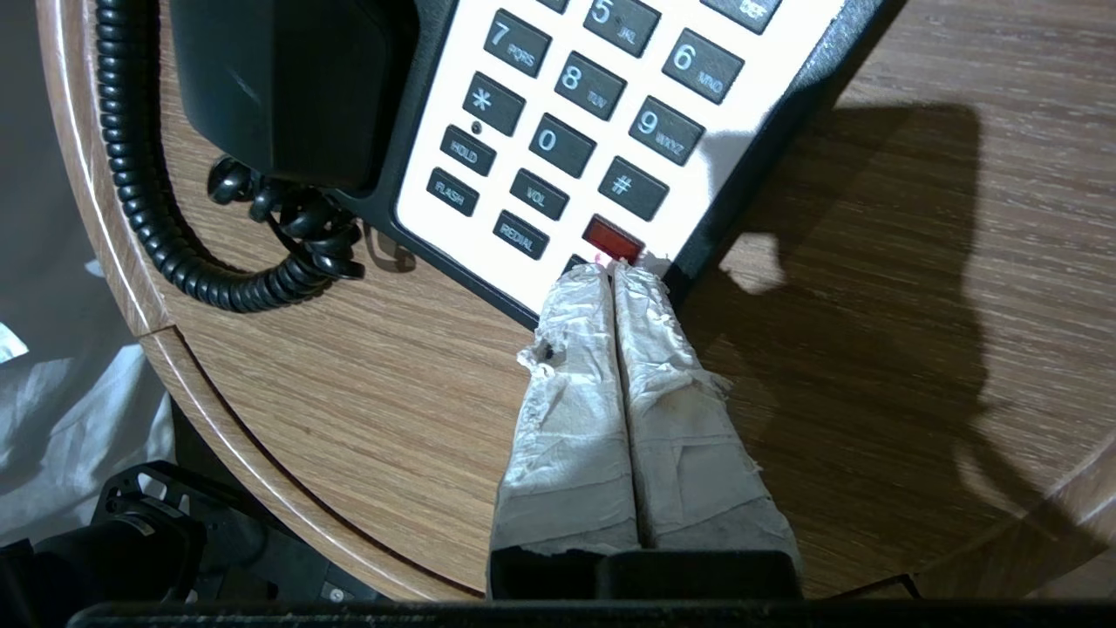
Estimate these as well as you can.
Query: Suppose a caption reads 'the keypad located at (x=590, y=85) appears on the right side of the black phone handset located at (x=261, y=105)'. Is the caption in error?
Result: No.
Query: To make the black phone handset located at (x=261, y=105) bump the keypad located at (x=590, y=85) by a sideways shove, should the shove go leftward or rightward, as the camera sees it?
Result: Rightward.
